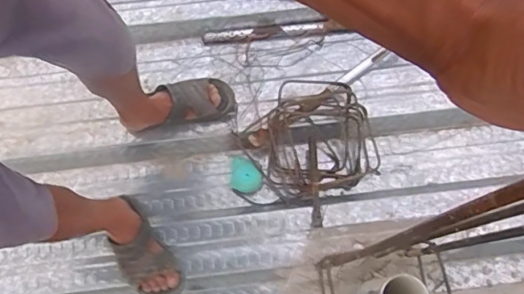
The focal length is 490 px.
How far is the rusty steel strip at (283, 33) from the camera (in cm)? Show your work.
Endpoints: (202, 39), (342, 25)
Actual span: about 38.1 cm
Span in the image = sqrt((342 - 202)^2 + (39 - 25)^2) = 141 px
Depth = focal length * actual span / span in the image = 490 * 38.1 / 141 = 132.4 cm
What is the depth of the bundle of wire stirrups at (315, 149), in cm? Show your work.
Endpoints: (240, 143), (376, 143)
Actual span: about 33.5 cm
Span in the image = 376 - 240 = 136 px
Depth = focal length * actual span / span in the image = 490 * 33.5 / 136 = 120.7 cm
